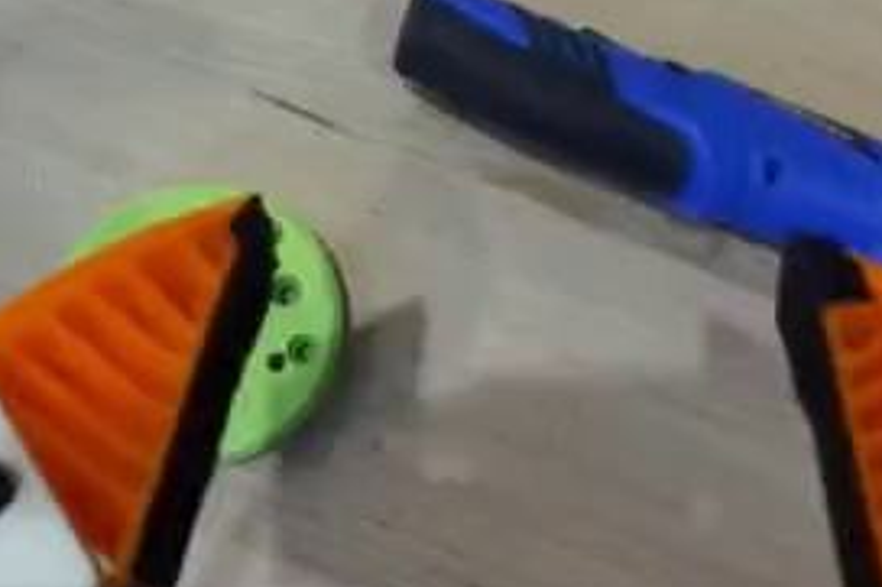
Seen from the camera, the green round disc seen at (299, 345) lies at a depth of 37.0 centimeters.
